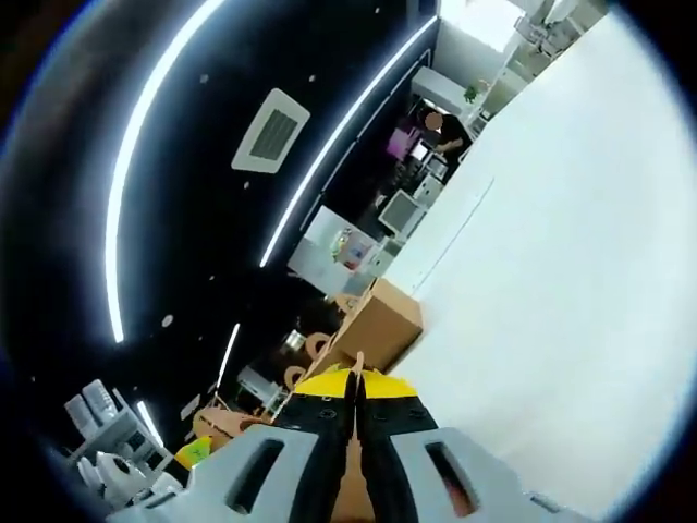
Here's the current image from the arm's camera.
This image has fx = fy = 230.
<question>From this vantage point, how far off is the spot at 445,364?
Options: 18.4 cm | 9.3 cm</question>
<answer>18.4 cm</answer>
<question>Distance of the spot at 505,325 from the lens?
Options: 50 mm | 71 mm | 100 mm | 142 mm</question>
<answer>142 mm</answer>
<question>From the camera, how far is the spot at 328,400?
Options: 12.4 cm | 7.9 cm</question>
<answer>7.9 cm</answer>
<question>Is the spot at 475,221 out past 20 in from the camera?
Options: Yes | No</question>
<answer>No</answer>
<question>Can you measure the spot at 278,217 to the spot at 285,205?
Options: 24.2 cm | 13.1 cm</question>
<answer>24.2 cm</answer>
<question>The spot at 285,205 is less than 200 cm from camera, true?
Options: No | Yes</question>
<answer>No</answer>
